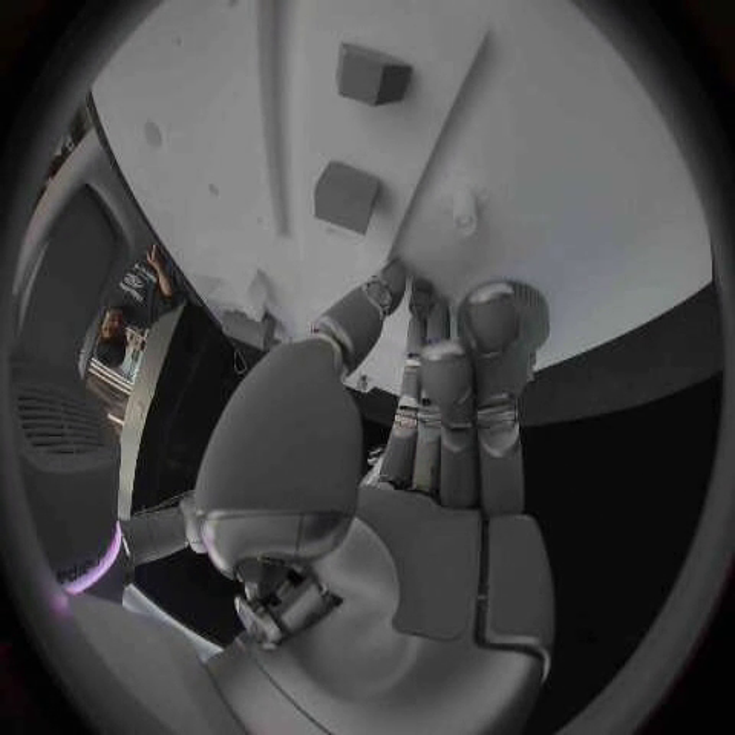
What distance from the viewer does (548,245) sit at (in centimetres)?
7.2

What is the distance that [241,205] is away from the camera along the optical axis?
0.093 metres

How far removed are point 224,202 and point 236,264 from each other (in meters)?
0.057

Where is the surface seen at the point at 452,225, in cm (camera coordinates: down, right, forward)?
(-5.4, 3.9, 8.7)

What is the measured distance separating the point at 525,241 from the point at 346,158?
8.6 centimetres

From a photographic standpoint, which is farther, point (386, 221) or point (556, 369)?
point (556, 369)

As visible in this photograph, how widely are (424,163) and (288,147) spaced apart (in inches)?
2.41

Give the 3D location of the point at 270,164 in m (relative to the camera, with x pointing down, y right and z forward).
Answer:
(-0.074, -0.046, 0.072)

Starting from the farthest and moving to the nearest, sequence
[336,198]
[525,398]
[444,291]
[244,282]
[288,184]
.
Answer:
[525,398], [244,282], [444,291], [288,184], [336,198]

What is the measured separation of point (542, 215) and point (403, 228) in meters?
0.067

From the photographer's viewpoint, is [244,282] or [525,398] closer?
[244,282]

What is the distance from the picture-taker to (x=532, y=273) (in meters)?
0.088

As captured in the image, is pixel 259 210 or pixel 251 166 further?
pixel 259 210

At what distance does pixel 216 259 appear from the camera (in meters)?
0.139

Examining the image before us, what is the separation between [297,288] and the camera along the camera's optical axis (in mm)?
162

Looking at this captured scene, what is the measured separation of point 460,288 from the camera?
0.116 m

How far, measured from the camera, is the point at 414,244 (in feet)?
0.335

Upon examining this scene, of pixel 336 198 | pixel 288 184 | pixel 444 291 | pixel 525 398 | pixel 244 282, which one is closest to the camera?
pixel 336 198

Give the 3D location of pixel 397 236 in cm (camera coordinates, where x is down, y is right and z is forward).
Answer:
(-5.5, 1.4, 10.1)

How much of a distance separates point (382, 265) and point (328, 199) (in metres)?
0.051

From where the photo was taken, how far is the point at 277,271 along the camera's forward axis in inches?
5.88

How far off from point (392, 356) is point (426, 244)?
0.119m

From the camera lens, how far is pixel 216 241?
122 mm
